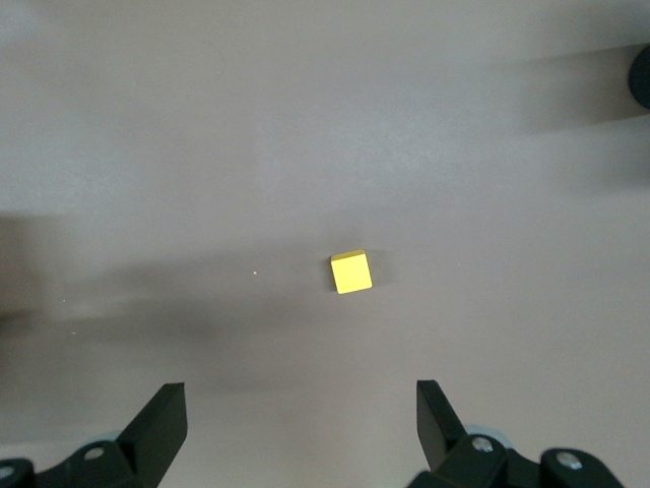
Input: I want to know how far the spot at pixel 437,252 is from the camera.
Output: 59.1 cm
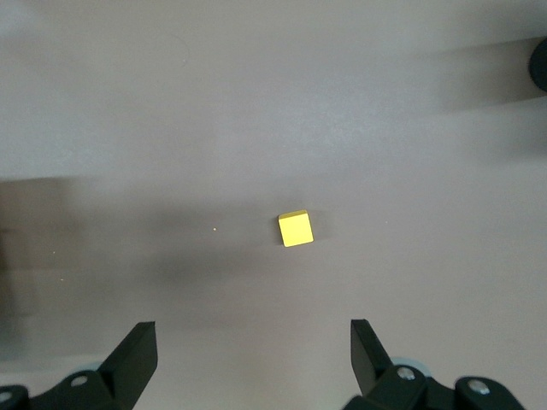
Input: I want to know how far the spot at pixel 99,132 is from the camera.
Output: 58.9 cm
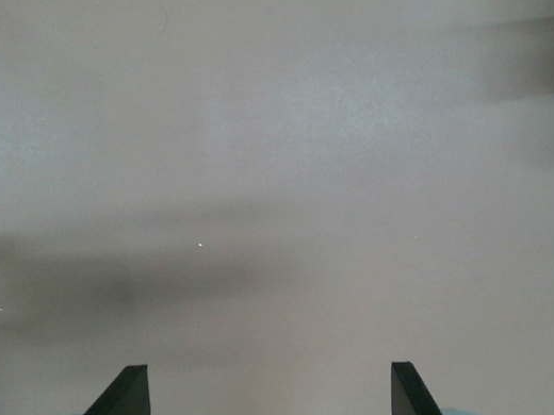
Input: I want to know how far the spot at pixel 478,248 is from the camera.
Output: 58.4 cm
